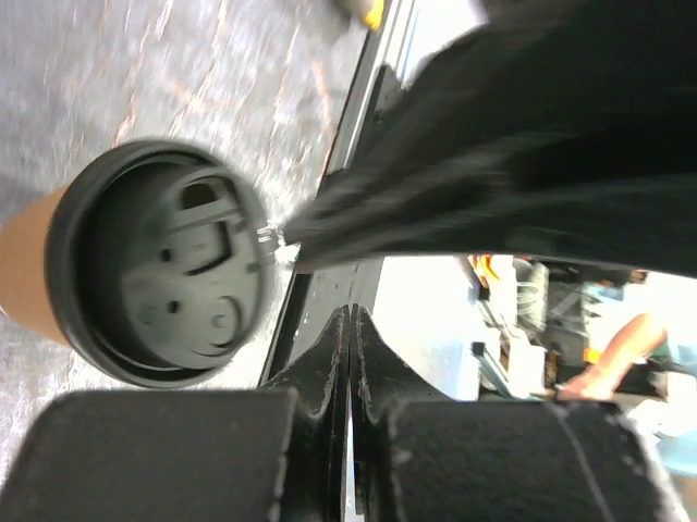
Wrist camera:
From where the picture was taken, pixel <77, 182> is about 126mm away.
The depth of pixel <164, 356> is 134mm.
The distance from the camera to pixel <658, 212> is 71mm.
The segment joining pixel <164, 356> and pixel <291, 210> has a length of 233mm.
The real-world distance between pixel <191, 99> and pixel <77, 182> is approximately 168mm.
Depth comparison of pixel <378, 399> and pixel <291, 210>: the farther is pixel <291, 210>.
